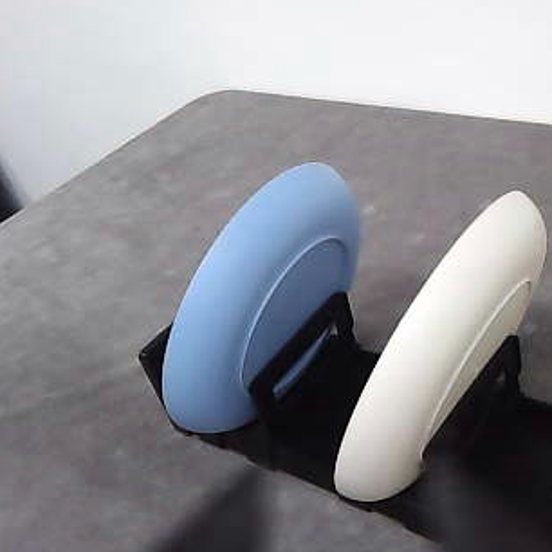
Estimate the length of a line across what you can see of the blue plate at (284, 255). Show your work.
Real span: about 18.3 cm
Opposite edges: (171, 415), (342, 181)
Span in the image = sqrt((342 - 171)^2 + (415 - 181)^2) = 290 px
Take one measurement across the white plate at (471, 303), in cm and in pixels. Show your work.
Real span: about 18.5 cm
Opposite edges: (344, 495), (537, 207)
Span in the image = sqrt((537 - 344)^2 + (495 - 207)^2) = 347 px
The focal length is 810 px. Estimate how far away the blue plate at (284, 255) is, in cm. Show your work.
Depth = focal length * real span / span in the image = 810 * 18.3 / 290 = 51.1 cm
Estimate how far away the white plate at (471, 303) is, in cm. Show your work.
Depth = focal length * real span / span in the image = 810 * 18.5 / 347 = 43.2 cm
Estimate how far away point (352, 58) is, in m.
0.968
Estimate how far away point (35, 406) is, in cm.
68.3
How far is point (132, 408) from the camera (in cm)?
65.4
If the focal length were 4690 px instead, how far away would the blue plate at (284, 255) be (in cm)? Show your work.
Depth = focal length * real span / span in the image = 4690 * 18.3 / 290 = 296.0 cm
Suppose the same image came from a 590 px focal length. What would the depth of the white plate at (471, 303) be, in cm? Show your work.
Depth = focal length * real span / span in the image = 590 * 18.5 / 347 = 31.5 cm
